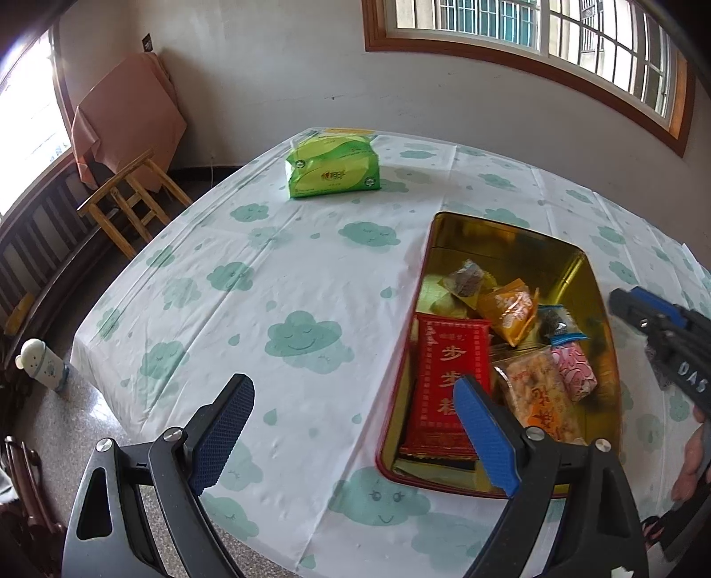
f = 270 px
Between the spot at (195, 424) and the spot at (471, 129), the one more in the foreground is the spot at (195, 424).
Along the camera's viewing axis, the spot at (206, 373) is 0.215 m out.
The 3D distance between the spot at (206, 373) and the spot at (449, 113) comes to 1.241 m.
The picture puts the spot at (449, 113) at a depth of 0.915 m.
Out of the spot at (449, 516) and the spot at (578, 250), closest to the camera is the spot at (449, 516).
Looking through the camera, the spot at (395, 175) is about 0.402 m away.
